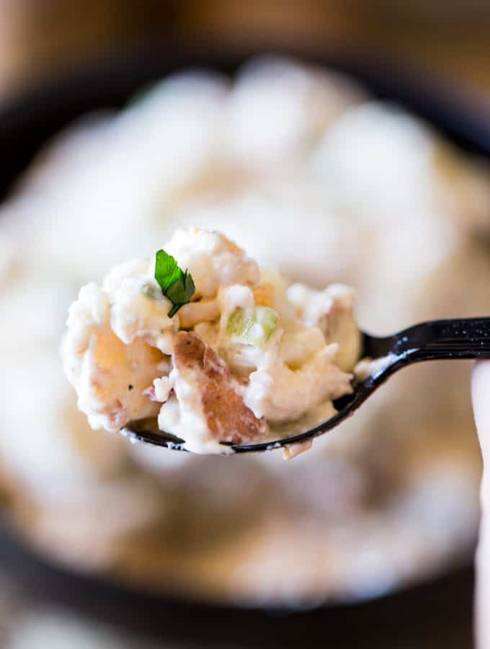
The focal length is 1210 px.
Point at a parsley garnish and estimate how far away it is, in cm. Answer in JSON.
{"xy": [173, 281], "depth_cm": 22.0}
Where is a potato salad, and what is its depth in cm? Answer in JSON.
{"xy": [208, 346], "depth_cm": 22.3}
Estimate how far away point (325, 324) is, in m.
0.240
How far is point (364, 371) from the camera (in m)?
0.240
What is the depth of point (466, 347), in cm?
22.8
